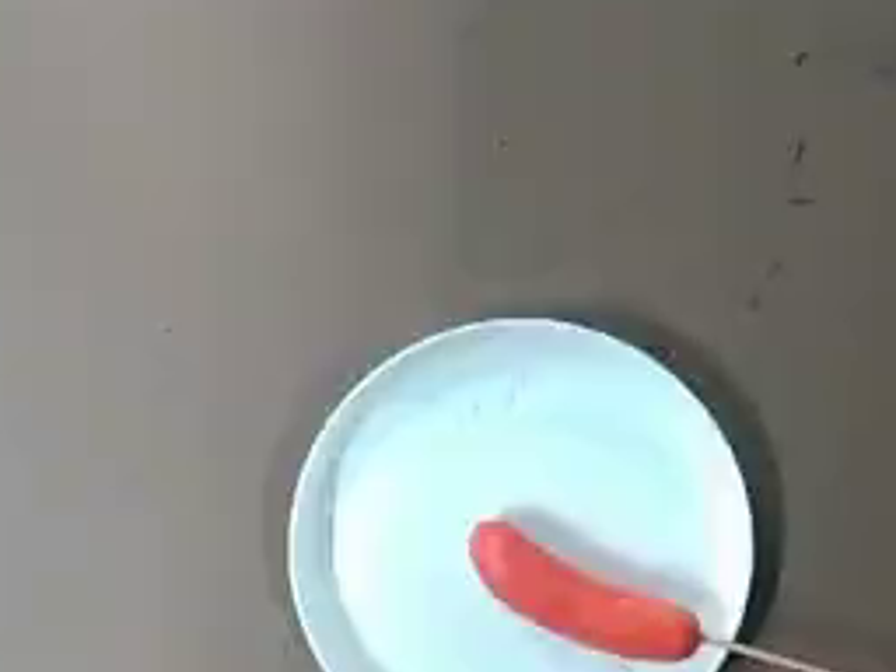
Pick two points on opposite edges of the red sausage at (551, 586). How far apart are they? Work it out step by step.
True size: about 9.4 cm
Edges: (469, 546), (686, 653)
Size in pixels = sqrt((686 - 469)^2 + (653 - 546)^2) = 242 px
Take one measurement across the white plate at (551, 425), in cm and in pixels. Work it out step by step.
True size: about 18.5 cm
Edges: (288, 547), (750, 547)
Size in pixels = 750 - 288 = 462 px
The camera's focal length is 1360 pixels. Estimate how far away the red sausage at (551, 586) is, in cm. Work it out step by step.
Depth = focal length * true size / size in pixels = 1360 * 9.4 / 242 = 52.8 cm
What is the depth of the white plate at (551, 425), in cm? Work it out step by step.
Depth = focal length * true size / size in pixels = 1360 * 18.5 / 462 = 54.5 cm
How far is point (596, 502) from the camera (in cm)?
54.8
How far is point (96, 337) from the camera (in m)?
0.554
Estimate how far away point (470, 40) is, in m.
0.536
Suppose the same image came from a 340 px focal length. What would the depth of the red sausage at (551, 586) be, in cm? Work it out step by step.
Depth = focal length * true size / size in pixels = 340 * 9.4 / 242 = 13.2 cm
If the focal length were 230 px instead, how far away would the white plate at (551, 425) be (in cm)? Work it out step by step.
Depth = focal length * true size / size in pixels = 230 * 18.5 / 462 = 9.2 cm
